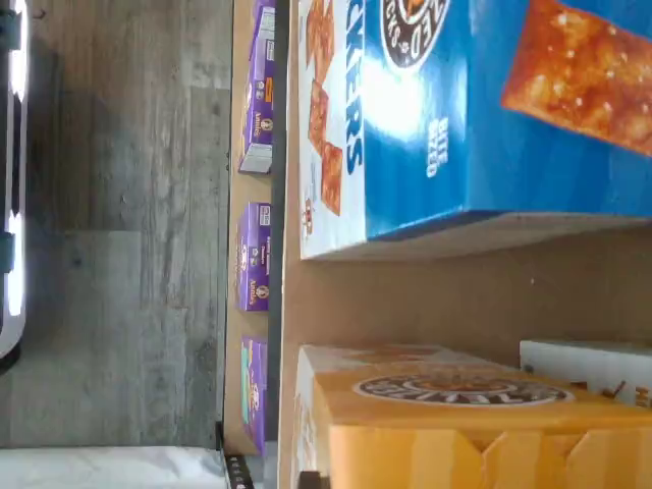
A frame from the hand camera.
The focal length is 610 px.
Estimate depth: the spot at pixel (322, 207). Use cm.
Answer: 26.9 cm
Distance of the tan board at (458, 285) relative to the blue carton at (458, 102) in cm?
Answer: 22.4 cm
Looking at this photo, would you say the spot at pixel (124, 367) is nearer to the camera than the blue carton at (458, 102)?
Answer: no
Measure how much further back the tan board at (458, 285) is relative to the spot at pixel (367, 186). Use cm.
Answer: 14.7 cm
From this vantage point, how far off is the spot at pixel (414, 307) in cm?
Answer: 34.0 cm
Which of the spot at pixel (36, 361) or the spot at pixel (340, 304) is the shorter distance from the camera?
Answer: the spot at pixel (340, 304)
